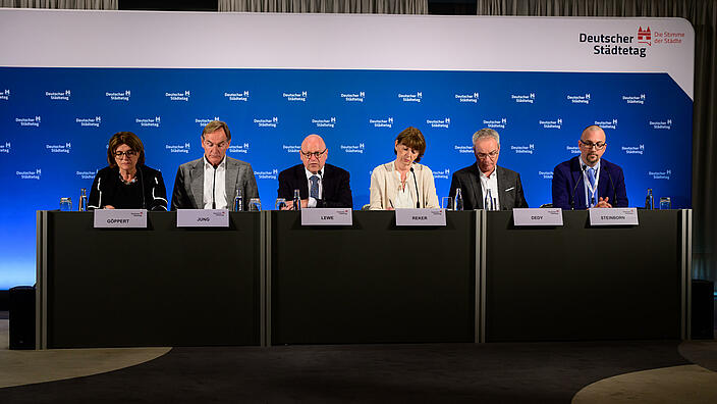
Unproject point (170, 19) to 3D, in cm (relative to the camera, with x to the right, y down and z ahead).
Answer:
(-178, -172, 611)

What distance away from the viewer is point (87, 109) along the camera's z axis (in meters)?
6.14

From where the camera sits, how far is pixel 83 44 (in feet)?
20.0

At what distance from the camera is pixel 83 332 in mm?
3771

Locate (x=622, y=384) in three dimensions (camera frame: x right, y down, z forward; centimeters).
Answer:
(125, 86, 304)

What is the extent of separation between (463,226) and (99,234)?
7.10 ft

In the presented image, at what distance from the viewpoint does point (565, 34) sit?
6.30m

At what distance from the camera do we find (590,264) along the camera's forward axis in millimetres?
3980

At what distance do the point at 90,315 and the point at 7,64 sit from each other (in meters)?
3.46

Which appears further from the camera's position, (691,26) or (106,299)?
(691,26)

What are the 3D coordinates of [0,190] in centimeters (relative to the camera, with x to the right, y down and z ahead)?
(-339, -11, 611)

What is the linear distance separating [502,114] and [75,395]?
4.69 meters

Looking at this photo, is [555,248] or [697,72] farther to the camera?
[697,72]

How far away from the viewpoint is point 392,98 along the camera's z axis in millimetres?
6254

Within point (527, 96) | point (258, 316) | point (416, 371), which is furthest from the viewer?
point (527, 96)

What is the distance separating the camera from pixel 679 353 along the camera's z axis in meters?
3.71

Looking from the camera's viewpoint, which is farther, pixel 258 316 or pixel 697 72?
pixel 697 72

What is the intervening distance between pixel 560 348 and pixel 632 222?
91 cm

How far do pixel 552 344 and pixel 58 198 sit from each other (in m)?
4.72

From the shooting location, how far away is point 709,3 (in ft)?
22.0

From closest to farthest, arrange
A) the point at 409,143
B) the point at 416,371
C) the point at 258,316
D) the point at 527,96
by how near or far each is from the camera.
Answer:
1. the point at 416,371
2. the point at 258,316
3. the point at 409,143
4. the point at 527,96

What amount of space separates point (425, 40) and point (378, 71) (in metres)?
0.54

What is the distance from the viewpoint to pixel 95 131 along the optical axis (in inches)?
242
